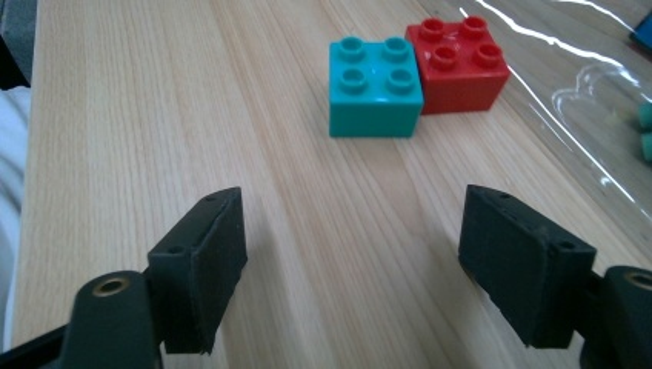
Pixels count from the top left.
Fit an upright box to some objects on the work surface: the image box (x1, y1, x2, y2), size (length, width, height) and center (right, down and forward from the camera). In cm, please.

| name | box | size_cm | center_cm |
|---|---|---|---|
| teal toy block | [329, 37, 423, 137] | [3.1, 3.1, 2.3] | [1.6, -3.5, 12.4] |

